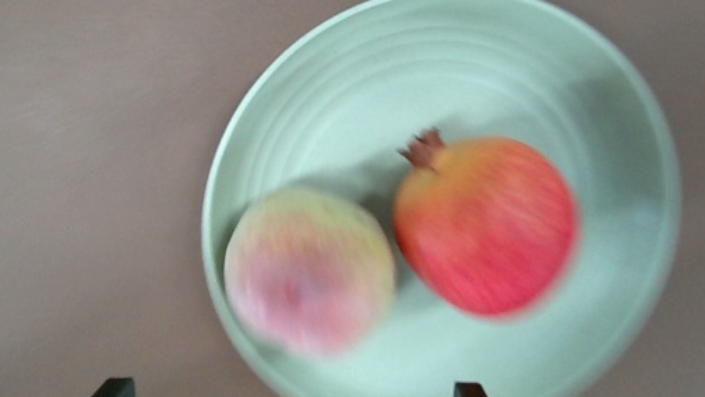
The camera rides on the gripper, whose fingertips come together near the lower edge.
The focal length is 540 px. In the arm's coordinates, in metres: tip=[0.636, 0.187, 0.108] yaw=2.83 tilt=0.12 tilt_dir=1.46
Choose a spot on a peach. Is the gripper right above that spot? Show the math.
Peach: at (309, 264)
Spot straight below the gripper: (304, 314)
Error right in the image ≈ 0.003 m
Error up in the image ≈ 0.020 m
Image right, in the arm's axes = (cos(yaw), sin(yaw)) = (cos(2.83), sin(2.83)) = (-0.952, 0.307)
Image up, in the arm's axes = (-sin(yaw), cos(yaw)) = (-0.307, -0.952)
Move = error right × image right + error up × image up = 0.003 × (-0.952, 0.307) + 0.020 × (-0.307, -0.952) = (-0.009, -0.018) m
New position = tip + move = (0.636, 0.187) + (-0.009, -0.018) = (0.627, 0.169) m
Distance to move = √((-0.009)² + (-0.018)²) = 0.02012 m
Lined up (within 0.02 m)? 0.02012 ≥ 0.02, so no
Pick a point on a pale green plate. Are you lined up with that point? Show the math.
Pale green plate: at (458, 60)
Spot straight below the gripper: (304, 314)
Error right in the image ≈ 0.075 m
Error up in the image ≈ 0.098 m
Image right, in the arm's axes = (cos(yaw), sin(yaw)) = (cos(2.83), sin(2.83)) = (-0.952, 0.307)
Image up, in the arm's axes = (-sin(yaw), cos(yaw)) = (-0.307, -0.952)
Move = error right × image right + error up × image up = 0.075 × (-0.952, 0.307) + 0.098 × (-0.307, -0.952) = (-0.101, -0.070) m
New position = tip + move = (0.636, 0.187) + (-0.101, -0.070) = (0.535, 0.117) m
Distance to move = √((-0.101)² + (-0.070)²) = 0.123 m
Lined up (within 0.02 m)? 0.123 ≥ 0.02, so no
